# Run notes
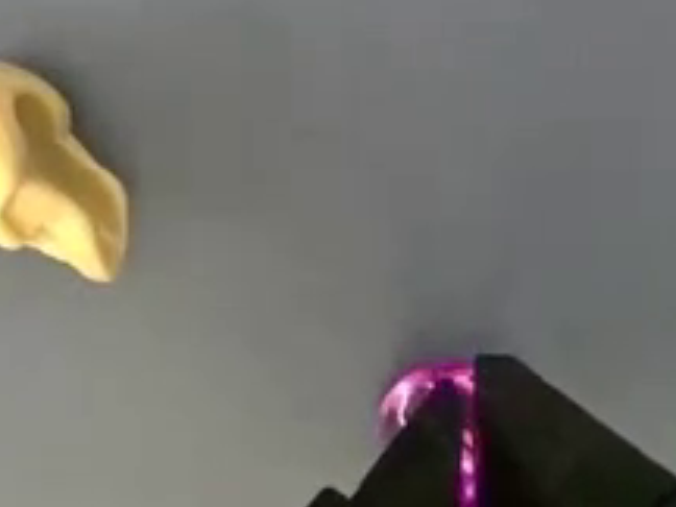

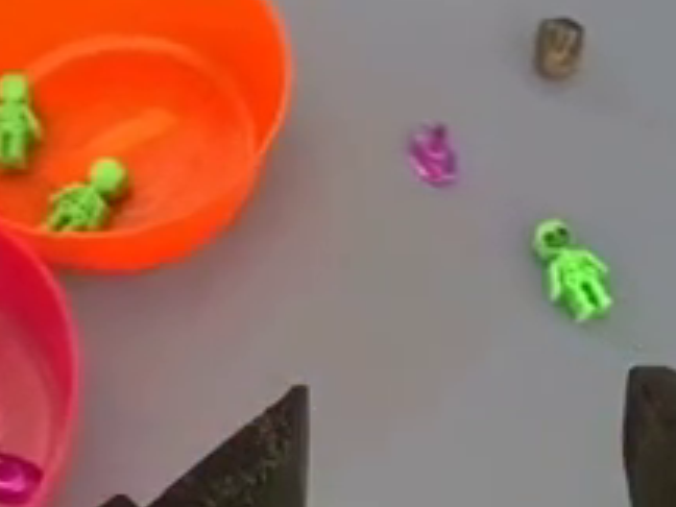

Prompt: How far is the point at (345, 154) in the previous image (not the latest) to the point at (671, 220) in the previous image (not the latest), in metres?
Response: around 0.035 m

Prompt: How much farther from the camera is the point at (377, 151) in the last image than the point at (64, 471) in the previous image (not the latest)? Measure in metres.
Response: 0.234 m

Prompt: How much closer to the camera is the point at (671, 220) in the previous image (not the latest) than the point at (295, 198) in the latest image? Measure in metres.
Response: 0.242 m

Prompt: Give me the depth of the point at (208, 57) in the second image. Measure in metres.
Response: around 0.364 m

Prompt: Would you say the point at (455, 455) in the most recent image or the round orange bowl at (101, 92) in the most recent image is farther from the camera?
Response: the round orange bowl at (101, 92) in the most recent image

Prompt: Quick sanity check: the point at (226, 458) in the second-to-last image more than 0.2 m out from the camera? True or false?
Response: false

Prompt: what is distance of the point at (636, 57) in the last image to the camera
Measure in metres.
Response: around 0.382 m

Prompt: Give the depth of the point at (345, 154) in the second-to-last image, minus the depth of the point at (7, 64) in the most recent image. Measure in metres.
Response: -0.247 m

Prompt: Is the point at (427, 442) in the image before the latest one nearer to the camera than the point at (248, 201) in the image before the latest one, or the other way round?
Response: the point at (427, 442) in the image before the latest one

